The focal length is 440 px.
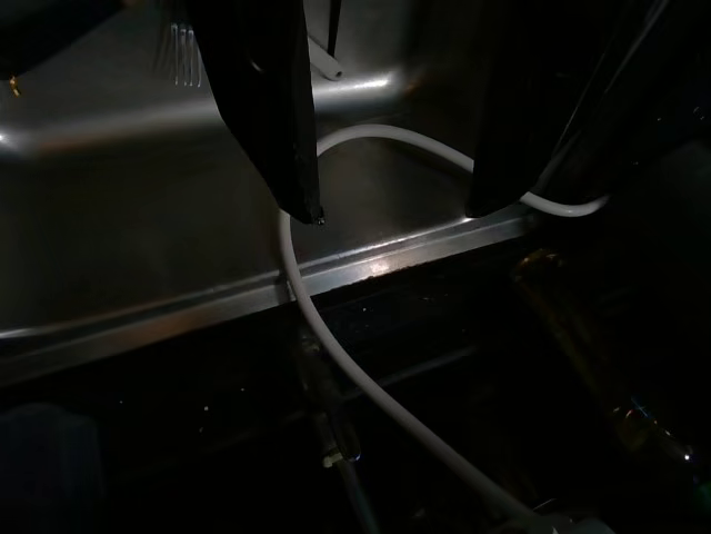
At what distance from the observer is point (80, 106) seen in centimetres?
37.0

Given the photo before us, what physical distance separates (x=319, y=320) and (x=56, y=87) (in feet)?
0.933

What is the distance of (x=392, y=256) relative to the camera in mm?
401

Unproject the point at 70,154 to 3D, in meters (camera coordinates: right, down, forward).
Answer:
(-0.246, -0.104, 0.378)

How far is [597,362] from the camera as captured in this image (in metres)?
0.423

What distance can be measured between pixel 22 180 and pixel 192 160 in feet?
0.440

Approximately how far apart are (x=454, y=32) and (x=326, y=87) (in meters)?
0.139

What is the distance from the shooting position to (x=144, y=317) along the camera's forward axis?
333 mm

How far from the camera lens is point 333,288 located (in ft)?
1.276

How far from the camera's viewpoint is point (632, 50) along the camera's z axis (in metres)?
0.315

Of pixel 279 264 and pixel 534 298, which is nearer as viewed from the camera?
pixel 279 264

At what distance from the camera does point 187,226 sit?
372 millimetres

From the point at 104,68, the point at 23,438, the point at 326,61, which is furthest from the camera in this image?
the point at 326,61

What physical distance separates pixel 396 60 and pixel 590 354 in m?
0.356

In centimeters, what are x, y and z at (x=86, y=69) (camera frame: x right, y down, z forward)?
(-21.7, -16.5, 35.3)

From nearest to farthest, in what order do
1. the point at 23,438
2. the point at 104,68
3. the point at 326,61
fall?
the point at 23,438
the point at 104,68
the point at 326,61

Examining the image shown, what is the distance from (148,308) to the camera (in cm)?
33.5

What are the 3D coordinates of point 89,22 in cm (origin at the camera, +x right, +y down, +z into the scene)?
(-19.8, -18.7, 32.5)

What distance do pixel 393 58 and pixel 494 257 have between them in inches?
9.15

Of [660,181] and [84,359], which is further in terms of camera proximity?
[660,181]

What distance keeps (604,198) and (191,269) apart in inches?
14.84

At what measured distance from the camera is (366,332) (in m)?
0.447
